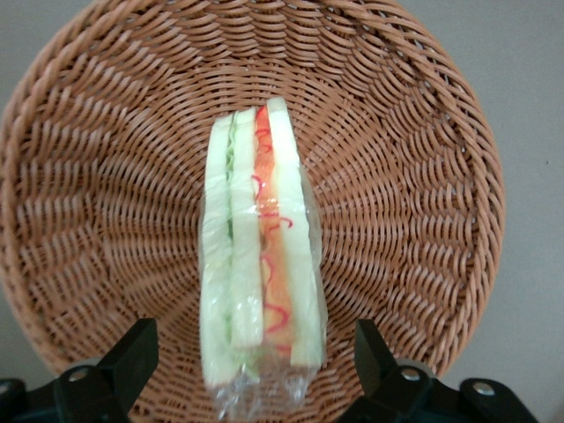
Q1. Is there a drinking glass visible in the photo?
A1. No, there is not.

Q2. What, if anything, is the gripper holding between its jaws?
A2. The gripper is not holding anything between its jaws.

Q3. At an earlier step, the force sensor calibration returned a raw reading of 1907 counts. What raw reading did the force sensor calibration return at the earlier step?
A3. The force sensor calibration returned a raw reading of 1907 counts.

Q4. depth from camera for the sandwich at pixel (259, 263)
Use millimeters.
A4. approx. 140 millimeters

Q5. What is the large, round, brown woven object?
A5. A wicker basket.

